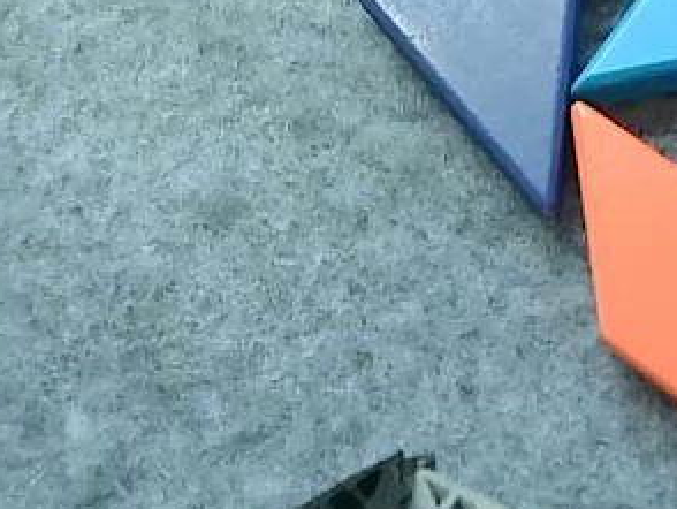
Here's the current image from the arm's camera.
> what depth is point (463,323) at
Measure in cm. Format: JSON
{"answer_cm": 15.1}
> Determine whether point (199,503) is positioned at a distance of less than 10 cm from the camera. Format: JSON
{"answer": false}
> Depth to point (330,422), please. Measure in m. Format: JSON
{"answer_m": 0.154}
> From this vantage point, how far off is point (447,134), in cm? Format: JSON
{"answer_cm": 15.8}
